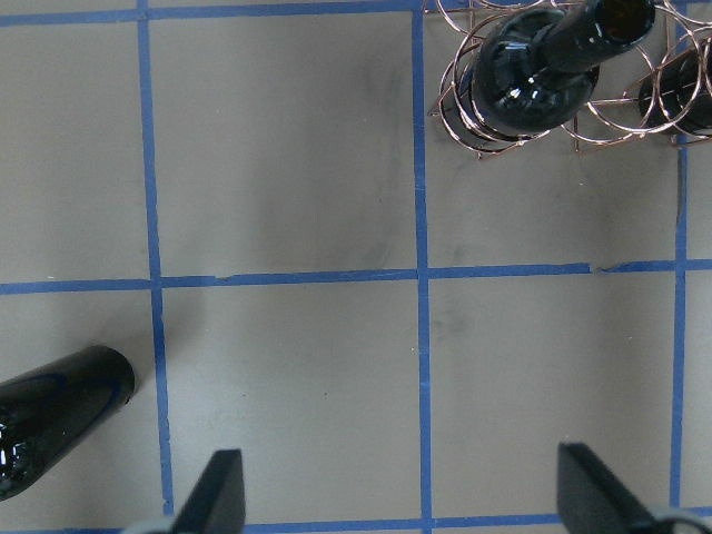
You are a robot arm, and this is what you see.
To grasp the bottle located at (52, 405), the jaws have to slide left.
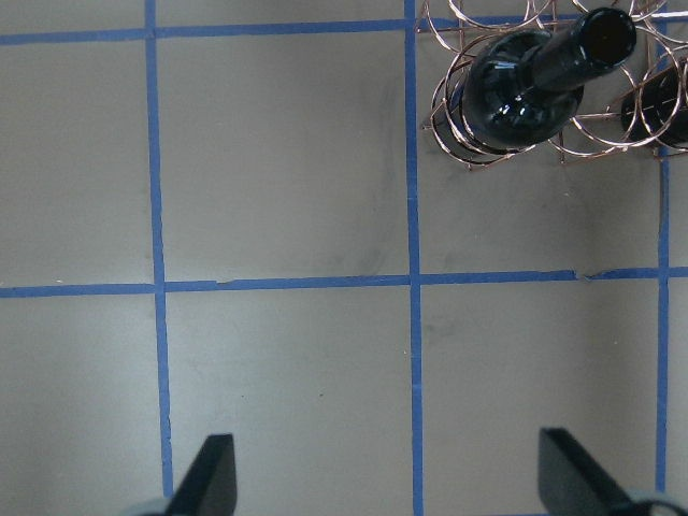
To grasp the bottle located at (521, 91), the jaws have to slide right.
